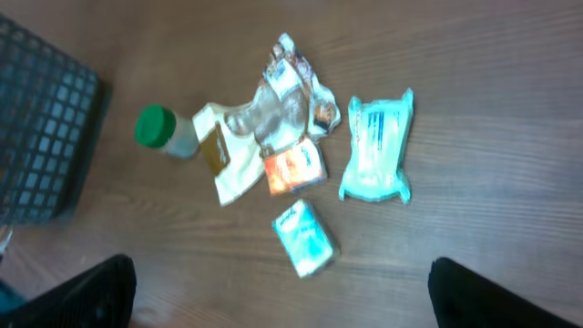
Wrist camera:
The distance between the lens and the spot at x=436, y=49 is 347 millimetres.
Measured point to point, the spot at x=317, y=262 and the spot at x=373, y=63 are 259 millimetres apart.
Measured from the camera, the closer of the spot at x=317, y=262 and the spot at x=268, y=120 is the spot at x=317, y=262.
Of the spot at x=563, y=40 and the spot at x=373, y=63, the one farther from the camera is the spot at x=373, y=63.
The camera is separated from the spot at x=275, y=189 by 374 millimetres.
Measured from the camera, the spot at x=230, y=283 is 404 millimetres away.
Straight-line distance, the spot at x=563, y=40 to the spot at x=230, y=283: 467 millimetres.
